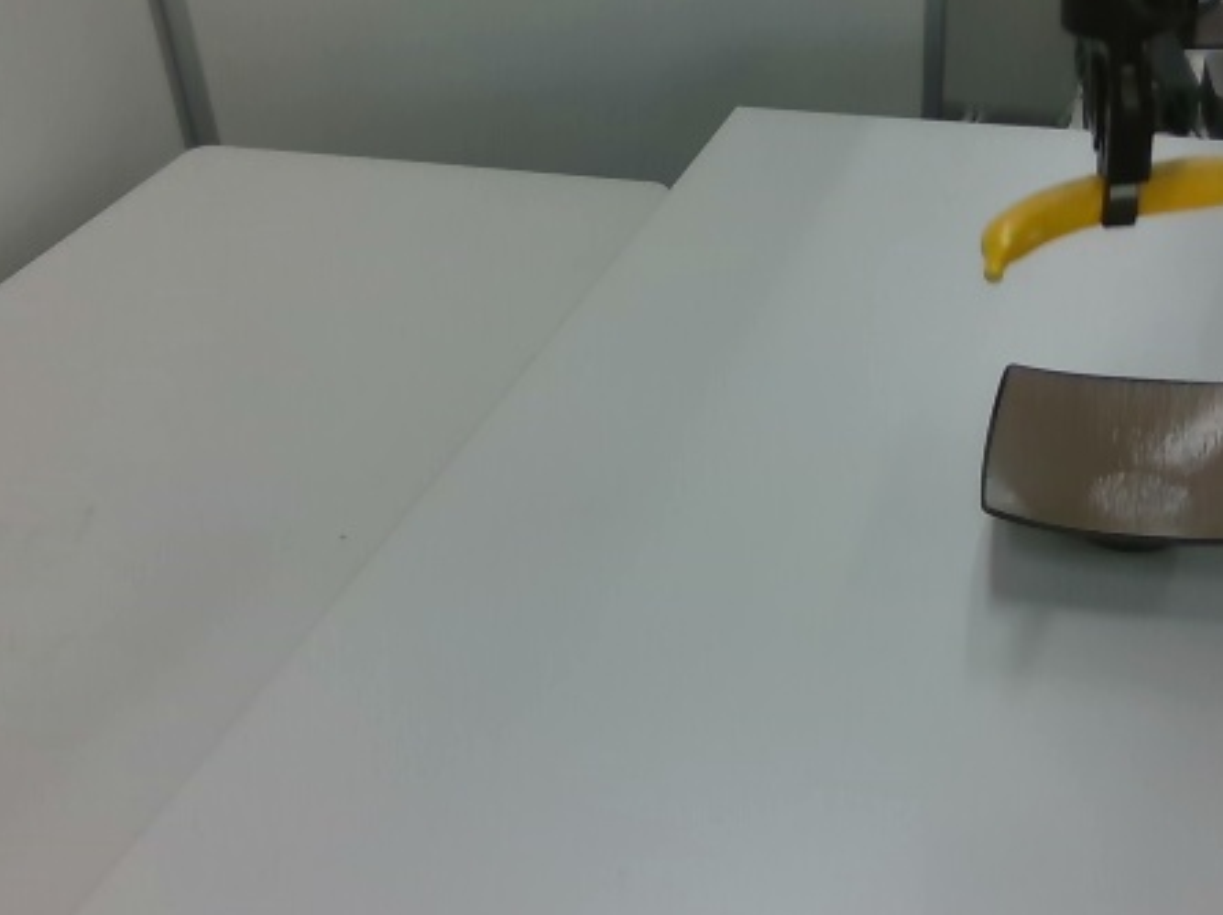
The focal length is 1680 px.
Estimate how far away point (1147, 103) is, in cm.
101.5
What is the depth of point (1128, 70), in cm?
103.3
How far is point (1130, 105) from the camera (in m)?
1.017
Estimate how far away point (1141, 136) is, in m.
1.033
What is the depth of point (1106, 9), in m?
1.017
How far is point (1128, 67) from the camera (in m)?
1.033
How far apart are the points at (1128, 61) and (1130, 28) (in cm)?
2.0
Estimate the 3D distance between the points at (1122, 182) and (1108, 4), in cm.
11.7
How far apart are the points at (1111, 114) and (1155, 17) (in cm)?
6.3
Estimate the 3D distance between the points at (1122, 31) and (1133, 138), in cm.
6.4
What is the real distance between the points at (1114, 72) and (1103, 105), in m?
0.032
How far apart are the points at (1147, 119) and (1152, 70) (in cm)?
4.8
